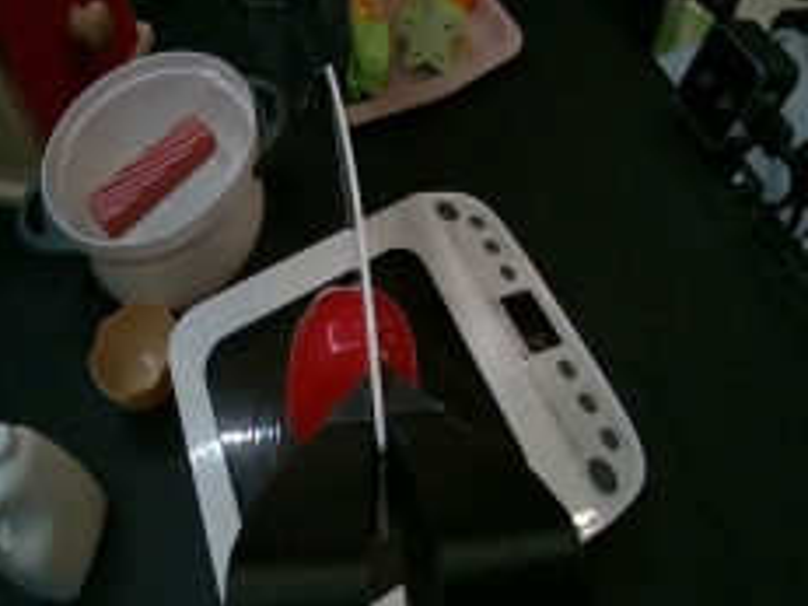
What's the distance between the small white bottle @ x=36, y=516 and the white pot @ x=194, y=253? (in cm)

About 10.2 centimeters.

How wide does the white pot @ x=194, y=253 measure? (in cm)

About 11.2 centimeters.

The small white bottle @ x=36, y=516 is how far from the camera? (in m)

About 0.195 meters.

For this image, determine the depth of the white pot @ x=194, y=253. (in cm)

About 25.2 centimeters.

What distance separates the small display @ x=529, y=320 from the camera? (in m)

About 0.233 meters.

